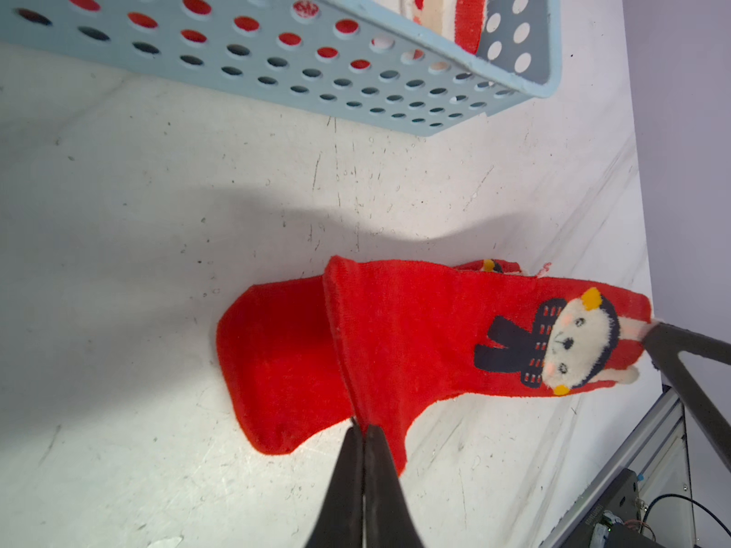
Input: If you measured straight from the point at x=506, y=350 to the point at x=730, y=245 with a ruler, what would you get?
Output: They're about 45.0 centimetres apart.
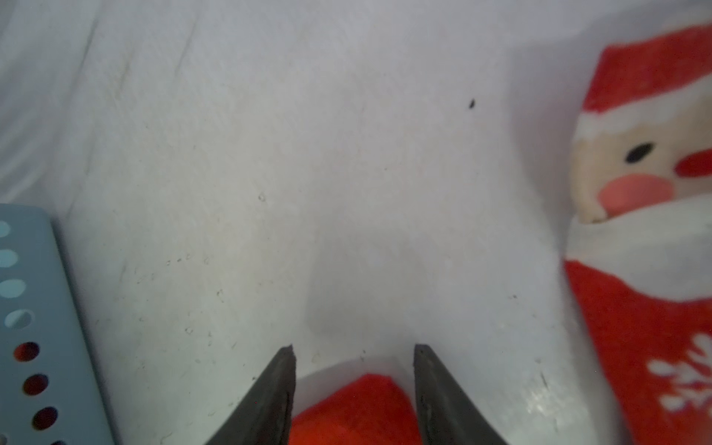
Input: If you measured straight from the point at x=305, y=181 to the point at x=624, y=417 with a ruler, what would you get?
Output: They're about 13.6 centimetres apart.
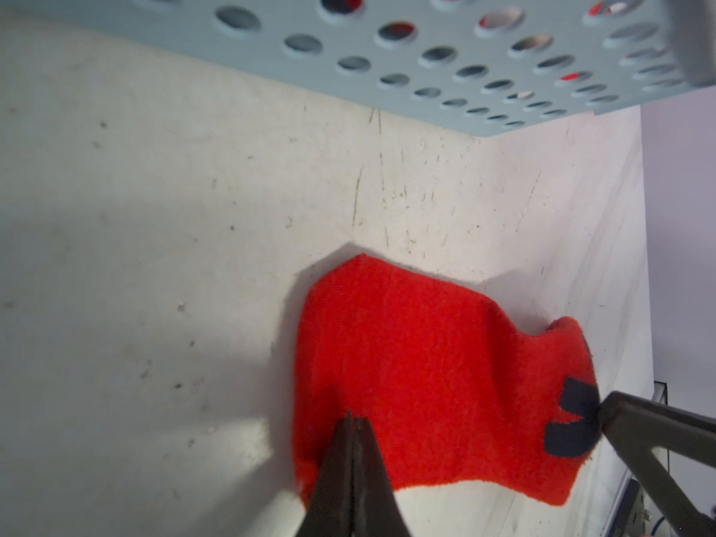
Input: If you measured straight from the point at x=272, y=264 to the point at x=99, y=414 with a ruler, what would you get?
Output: They're about 5.0 centimetres apart.
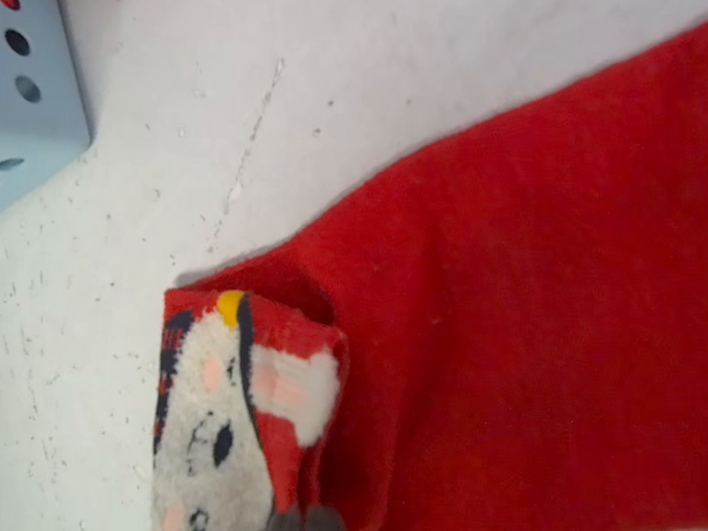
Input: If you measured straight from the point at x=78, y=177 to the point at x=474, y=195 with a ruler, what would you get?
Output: They're about 13.5 centimetres apart.
